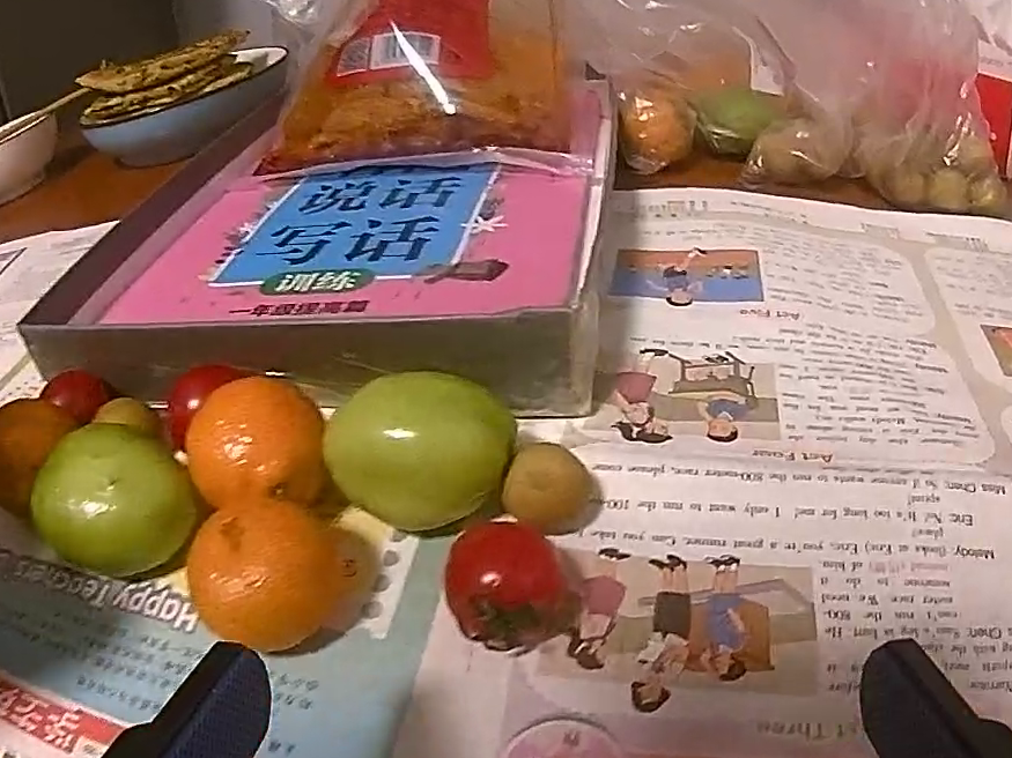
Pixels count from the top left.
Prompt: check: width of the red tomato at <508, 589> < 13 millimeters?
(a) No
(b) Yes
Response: (a)

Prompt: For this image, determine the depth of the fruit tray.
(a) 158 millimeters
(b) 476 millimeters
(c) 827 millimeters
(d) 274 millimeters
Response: (d)

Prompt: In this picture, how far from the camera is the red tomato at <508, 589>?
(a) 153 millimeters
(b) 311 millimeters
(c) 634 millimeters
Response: (a)

